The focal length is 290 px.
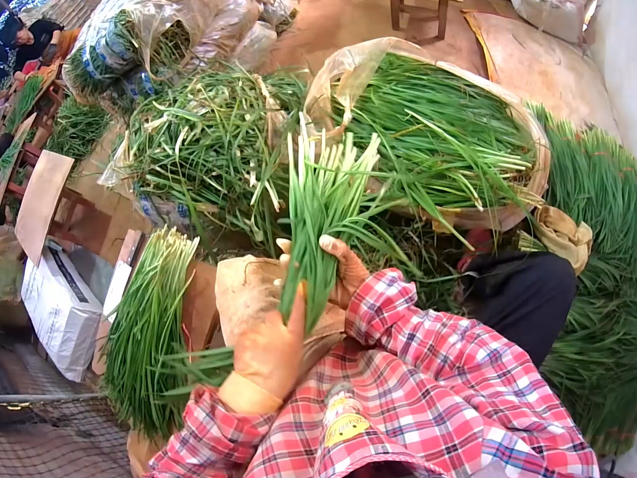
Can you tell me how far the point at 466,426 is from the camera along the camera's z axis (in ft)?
0.57

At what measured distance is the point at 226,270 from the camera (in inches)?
18.07

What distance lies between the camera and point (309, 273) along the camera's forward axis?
1.143ft

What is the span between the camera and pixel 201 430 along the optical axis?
0.24 m

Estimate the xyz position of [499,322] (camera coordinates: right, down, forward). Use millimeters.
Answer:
(279, 127, 369)

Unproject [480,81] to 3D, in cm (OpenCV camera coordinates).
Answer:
(41.1, -39.4, 56.4)

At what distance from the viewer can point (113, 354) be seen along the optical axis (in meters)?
0.55

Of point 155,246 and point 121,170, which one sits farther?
point 121,170

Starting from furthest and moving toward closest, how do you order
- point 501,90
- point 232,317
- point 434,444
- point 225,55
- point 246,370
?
1. point 225,55
2. point 501,90
3. point 232,317
4. point 246,370
5. point 434,444

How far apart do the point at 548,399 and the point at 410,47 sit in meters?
0.74

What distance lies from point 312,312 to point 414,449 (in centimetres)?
19.8

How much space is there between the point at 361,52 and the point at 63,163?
1.18m

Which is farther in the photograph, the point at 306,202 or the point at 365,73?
the point at 365,73

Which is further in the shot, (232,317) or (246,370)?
(232,317)

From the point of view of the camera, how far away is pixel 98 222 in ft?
3.61

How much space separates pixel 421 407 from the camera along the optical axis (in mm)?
225

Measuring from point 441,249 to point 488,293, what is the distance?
0.28 m

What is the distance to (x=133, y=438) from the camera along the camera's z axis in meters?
0.51

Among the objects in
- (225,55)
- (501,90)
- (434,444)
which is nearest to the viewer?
(434,444)

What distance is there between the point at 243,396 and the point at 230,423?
0.04 meters

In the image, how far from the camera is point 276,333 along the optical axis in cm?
32.1

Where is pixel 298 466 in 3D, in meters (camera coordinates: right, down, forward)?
(-0.016, 0.207, 0.203)

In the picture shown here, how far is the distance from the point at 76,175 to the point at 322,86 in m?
1.59
